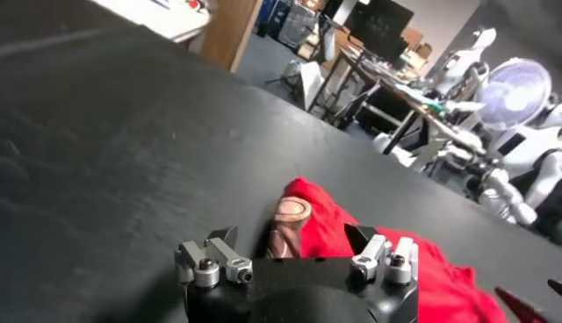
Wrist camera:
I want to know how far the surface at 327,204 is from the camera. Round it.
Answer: About 11 inches from the camera.
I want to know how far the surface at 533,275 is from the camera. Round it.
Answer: About 21 inches from the camera.
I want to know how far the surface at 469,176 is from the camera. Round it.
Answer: About 80 inches from the camera.
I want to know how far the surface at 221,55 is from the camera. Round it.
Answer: About 41 inches from the camera.
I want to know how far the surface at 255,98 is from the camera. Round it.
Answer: About 21 inches from the camera.
